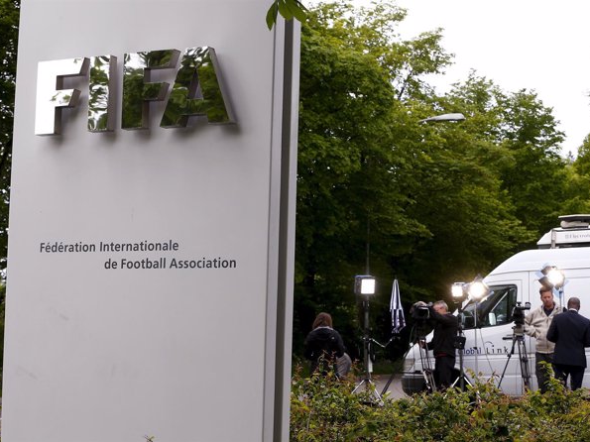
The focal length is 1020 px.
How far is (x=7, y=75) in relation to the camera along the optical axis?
23679mm

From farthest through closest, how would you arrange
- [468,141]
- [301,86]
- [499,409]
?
[468,141]
[301,86]
[499,409]

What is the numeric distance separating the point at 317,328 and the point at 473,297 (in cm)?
359

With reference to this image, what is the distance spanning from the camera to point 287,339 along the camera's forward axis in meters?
4.98

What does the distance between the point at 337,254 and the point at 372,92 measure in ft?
17.5

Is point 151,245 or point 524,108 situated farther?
point 524,108

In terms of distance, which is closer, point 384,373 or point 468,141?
point 384,373

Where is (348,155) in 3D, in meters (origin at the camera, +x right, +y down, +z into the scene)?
(1.45, -1.78, 27.49)

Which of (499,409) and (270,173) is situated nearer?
(270,173)

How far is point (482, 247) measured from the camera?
119 feet

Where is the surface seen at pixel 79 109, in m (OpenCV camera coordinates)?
(-1.14, -0.59, 5.40)

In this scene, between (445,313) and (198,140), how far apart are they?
1134 centimetres

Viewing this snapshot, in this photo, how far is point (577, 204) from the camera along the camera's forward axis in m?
44.6

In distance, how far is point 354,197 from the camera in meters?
29.9

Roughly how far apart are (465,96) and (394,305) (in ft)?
90.9

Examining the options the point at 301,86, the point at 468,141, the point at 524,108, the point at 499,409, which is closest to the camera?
the point at 499,409

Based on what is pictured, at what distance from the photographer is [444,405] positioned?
289 inches

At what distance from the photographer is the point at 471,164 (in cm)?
3481

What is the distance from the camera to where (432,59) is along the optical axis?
3814cm

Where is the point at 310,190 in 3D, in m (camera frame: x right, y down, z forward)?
(0.43, -0.81, 27.36)

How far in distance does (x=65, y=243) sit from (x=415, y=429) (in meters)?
3.00

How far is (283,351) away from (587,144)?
6298 centimetres

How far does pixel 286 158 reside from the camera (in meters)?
5.08
